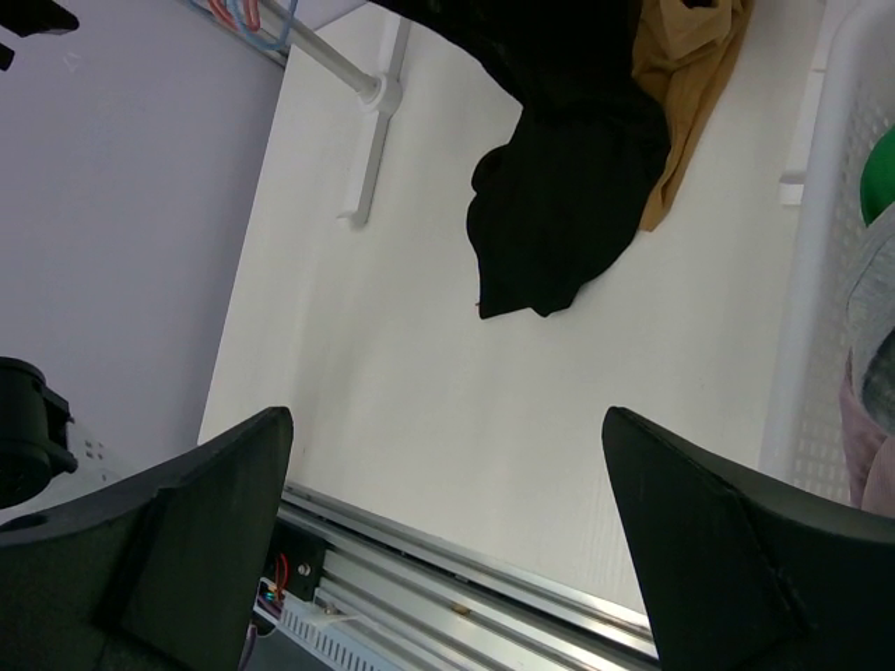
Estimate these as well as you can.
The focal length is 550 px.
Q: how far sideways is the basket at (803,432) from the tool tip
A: right by 7.1 inches
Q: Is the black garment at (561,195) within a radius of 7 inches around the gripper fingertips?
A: no
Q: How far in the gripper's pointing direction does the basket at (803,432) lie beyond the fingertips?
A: 2.4 inches
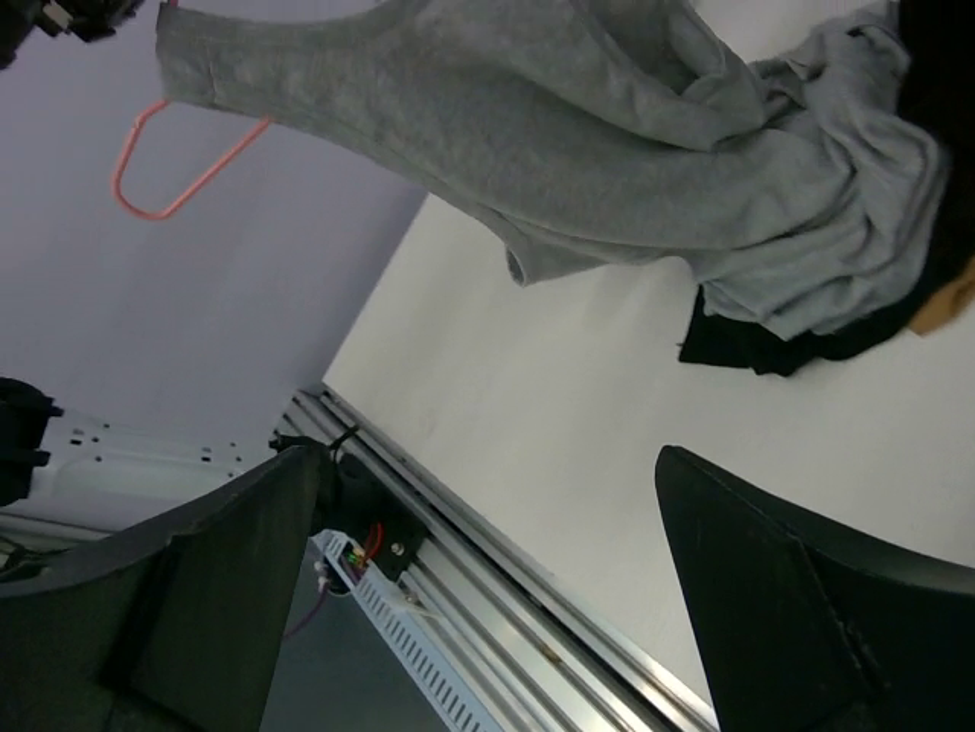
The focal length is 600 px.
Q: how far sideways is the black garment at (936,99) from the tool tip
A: right by 11.6 inches
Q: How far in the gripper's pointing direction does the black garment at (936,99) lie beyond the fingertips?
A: 12.0 inches
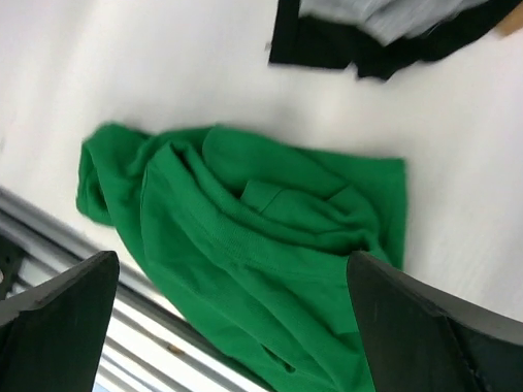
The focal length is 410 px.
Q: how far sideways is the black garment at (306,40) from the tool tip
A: right by 2.4 inches
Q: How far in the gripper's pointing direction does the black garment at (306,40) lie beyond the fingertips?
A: 9.2 inches
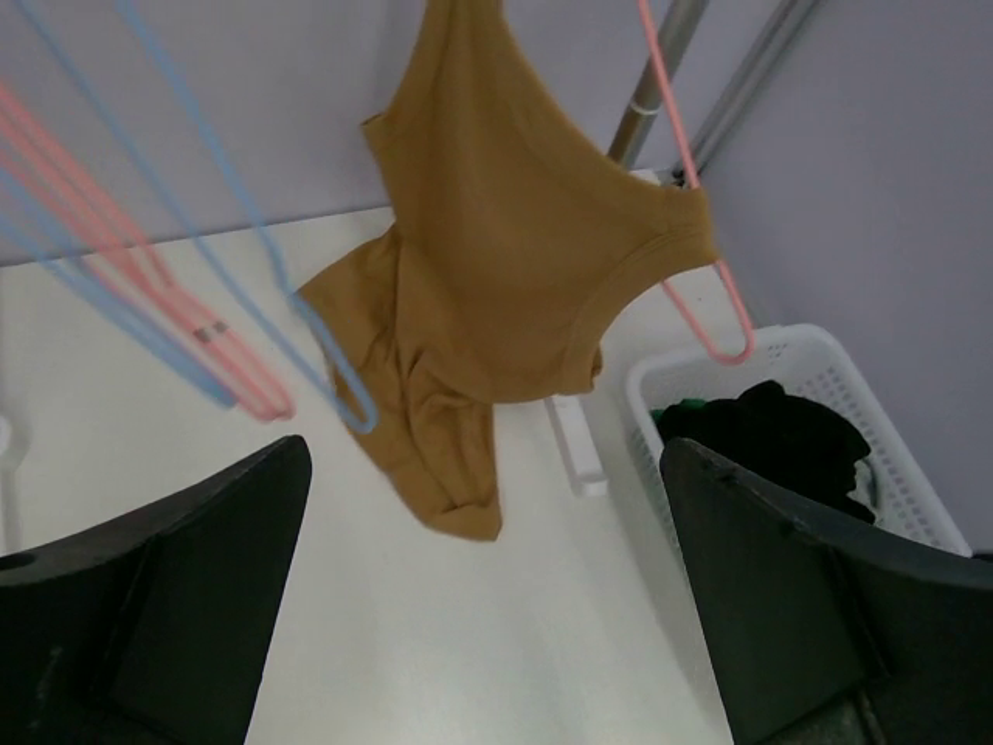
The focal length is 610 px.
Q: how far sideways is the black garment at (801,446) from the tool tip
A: right by 9.7 inches
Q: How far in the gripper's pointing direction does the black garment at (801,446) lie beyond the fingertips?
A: 7.6 inches
